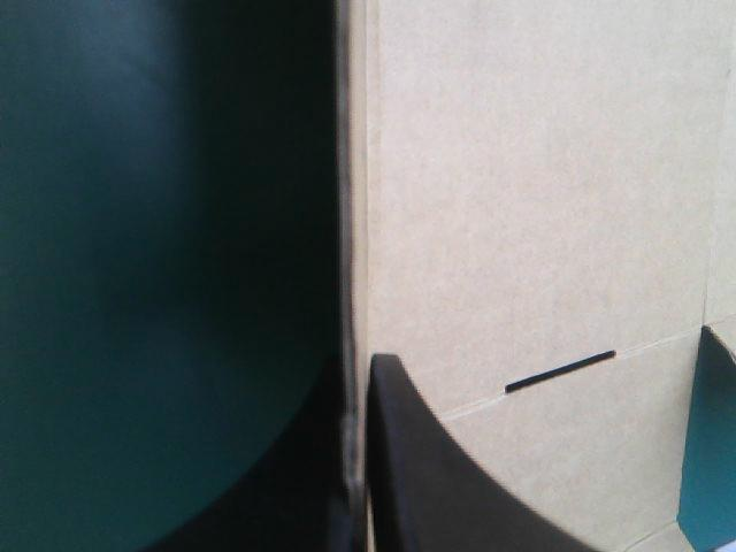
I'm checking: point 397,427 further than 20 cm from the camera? No
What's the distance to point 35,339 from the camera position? 15.9 cm
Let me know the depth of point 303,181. 17.8 cm
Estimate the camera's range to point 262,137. 17.1 cm
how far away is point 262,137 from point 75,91 5.0 cm
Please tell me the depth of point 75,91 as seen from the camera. 15.1 cm
